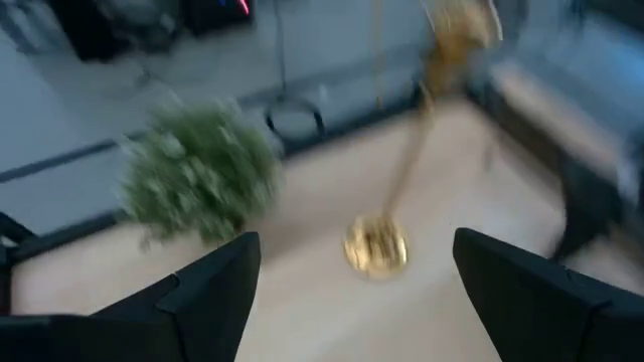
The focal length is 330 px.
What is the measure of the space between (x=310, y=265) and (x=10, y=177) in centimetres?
195.8

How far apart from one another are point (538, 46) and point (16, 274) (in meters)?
2.41

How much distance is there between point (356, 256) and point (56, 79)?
2.46 metres

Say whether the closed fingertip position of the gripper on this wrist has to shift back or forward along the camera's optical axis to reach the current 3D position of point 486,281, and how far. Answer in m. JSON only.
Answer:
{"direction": "back", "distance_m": 0.021}

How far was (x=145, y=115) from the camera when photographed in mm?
1836

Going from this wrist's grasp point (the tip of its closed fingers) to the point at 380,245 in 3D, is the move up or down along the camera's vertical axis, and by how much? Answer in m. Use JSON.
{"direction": "down", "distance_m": 0.042}

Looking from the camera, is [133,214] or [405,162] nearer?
[133,214]

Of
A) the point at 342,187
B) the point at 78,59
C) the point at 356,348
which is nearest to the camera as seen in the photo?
the point at 356,348

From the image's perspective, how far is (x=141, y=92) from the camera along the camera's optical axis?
1948mm

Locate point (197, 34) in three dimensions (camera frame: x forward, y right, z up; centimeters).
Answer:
(230.3, -90.5, 106.8)

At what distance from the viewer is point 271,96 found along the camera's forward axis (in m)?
1.98

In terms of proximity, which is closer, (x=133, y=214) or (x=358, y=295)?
(x=358, y=295)

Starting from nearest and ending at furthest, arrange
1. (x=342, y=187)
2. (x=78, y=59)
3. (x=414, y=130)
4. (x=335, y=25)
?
(x=342, y=187) → (x=414, y=130) → (x=78, y=59) → (x=335, y=25)

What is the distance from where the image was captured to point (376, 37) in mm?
2438

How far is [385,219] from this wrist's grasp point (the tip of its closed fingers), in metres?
0.25

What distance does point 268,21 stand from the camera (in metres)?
2.48

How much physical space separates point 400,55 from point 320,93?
728 mm

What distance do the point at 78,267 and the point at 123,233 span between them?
0.223ft

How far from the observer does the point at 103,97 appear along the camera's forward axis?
1910mm

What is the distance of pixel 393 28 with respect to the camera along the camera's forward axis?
2.52 meters

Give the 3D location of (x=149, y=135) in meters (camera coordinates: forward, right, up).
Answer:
(0.328, -0.178, 0.050)

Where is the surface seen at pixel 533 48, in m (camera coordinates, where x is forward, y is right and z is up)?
(1.887, 1.223, 0.796)

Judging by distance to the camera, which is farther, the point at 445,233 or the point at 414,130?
the point at 414,130

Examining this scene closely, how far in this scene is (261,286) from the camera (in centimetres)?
31.2

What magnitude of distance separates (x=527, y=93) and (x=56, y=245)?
3.047 feet

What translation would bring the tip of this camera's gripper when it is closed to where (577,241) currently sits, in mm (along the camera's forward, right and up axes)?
(117, 167, -21)

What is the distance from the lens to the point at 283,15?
8.368ft
